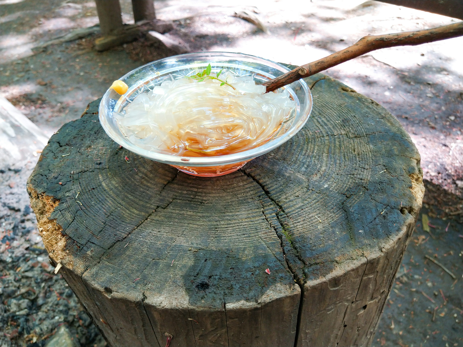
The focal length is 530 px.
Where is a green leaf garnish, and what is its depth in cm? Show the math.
Pixel: (207, 75)
Edges: (191, 76), (235, 88)
Apparent size = √((235 − 191)² + (88 − 76)²) = 46 px
Real size ≈ 3.3 cm
Distance = focal length × real size ÷ apparent size = 530 × 3.3 ÷ 46 = 38.0 cm
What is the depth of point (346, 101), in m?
0.437
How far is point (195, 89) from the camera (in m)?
0.379
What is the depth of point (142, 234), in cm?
34.2
